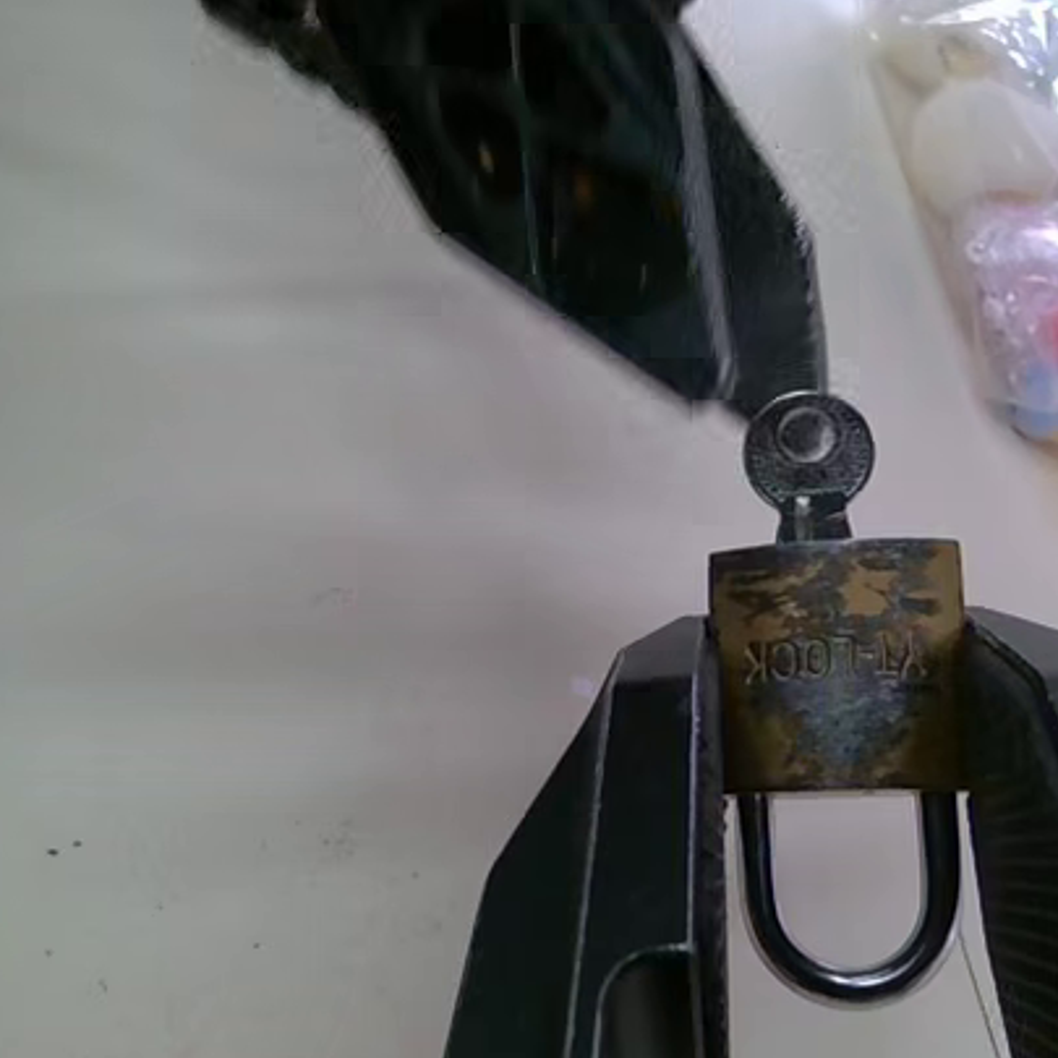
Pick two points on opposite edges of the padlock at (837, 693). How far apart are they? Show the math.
True span ≈ 2.3 cm
Edge pixels: (836, 542), (839, 790)
Span in pixels = sqrt((839 - 836)^2 + (790 - 542)^2) = 248 px
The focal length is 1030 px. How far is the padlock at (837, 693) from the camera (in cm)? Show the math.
Depth = focal length * true span / span in pixels = 1030 * 2.3 / 248 = 9.6 cm
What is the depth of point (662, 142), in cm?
9.8
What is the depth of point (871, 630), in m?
0.094
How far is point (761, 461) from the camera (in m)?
0.106
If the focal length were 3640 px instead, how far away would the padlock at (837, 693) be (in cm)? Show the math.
Depth = focal length * true span / span in pixels = 3640 * 2.3 / 248 = 33.8 cm
